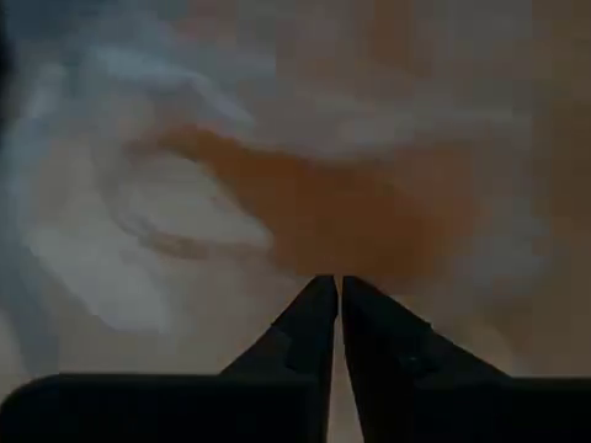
Q: Tell me how far into the scene the mug near 357,209 sits, measured from the camera.
A: 20.7 centimeters
B: 9.4 centimeters
A: A
Q: How far is it from the point at 526,115 over to the mug near 357,209?
A: 26.2 centimeters
B: 16.6 centimeters
C: 10.5 centimeters
A: C
Q: what depth is the point at 536,372 at
A: 20.6 centimeters
B: 30.5 centimeters
C: 45.0 centimeters
D: 13.9 centimeters
A: D
Q: Of the point at 297,309 and the point at 528,273, which has the smaller depth?
A: the point at 297,309
B: the point at 528,273
A: A
Q: Quick one: depth of the point at 249,156?
A: 25.5 centimeters
B: 41.0 centimeters
A: A
